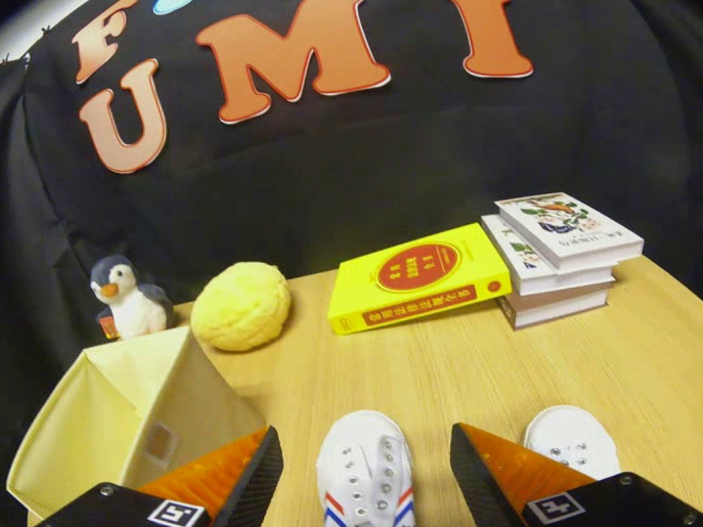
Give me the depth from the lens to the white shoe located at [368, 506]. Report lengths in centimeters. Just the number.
17.1
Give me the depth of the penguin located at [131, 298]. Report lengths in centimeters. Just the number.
55.1
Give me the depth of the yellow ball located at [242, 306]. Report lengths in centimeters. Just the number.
45.1
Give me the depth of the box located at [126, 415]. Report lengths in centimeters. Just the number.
32.9
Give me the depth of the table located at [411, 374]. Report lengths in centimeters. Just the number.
36.6
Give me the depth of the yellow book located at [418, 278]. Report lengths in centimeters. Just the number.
45.4
